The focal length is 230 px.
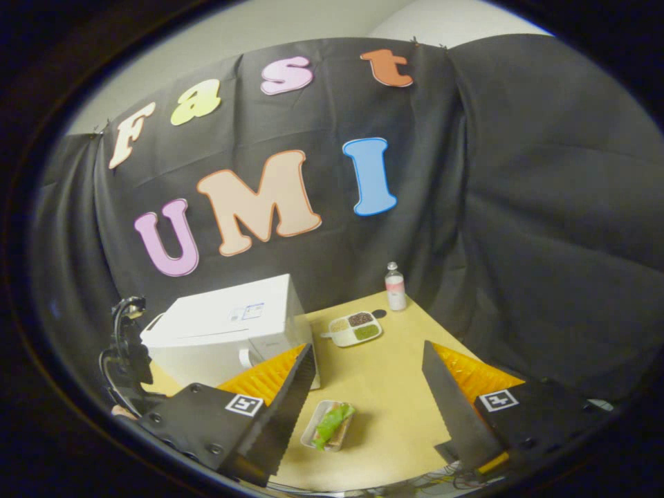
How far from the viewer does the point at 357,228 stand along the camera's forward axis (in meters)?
0.786

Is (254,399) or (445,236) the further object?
(445,236)

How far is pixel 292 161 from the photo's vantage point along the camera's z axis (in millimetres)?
668

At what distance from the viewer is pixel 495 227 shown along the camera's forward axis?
2.249ft

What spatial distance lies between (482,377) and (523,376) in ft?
3.817

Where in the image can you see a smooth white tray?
(311,427)

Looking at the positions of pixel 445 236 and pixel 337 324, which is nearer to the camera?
pixel 337 324

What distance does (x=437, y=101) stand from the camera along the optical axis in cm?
63.4

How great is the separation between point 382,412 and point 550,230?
2.570 feet

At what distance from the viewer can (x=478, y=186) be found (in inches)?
28.11

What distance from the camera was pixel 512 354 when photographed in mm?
674

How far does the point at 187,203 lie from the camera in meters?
0.644

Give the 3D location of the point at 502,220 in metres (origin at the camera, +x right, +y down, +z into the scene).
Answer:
(0.634, -0.128, 0.648)

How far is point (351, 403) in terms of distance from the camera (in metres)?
0.397

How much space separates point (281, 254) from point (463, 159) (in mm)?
832

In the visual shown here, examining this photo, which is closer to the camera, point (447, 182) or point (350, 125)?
point (350, 125)

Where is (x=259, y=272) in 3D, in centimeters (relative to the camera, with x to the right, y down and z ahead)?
(-26.5, 9.5, 76.5)

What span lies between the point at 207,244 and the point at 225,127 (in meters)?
0.467

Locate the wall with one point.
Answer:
(544,207)
